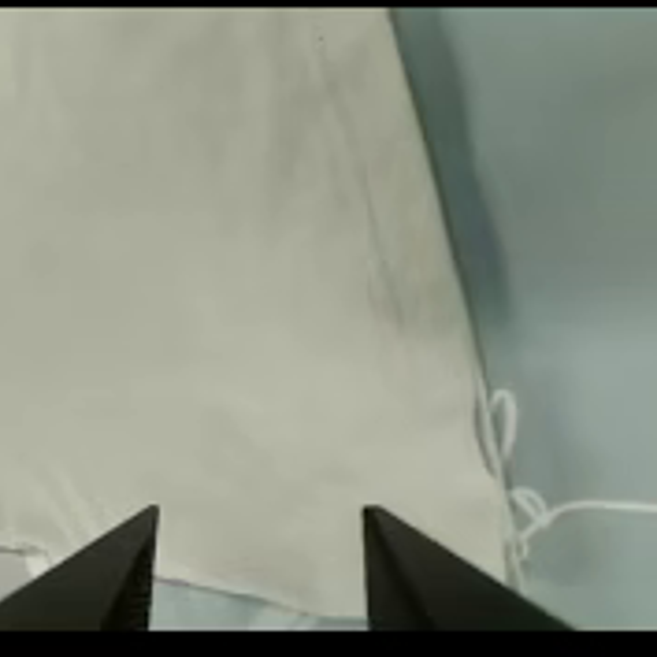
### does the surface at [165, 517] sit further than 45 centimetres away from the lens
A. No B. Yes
A

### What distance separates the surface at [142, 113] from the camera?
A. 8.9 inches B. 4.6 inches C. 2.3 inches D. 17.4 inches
A

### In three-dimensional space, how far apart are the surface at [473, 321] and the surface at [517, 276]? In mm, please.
16 millimetres

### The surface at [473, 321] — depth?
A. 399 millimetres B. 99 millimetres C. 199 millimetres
C

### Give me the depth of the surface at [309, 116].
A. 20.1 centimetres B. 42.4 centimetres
A

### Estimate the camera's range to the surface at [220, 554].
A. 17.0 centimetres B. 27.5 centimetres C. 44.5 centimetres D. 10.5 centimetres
B

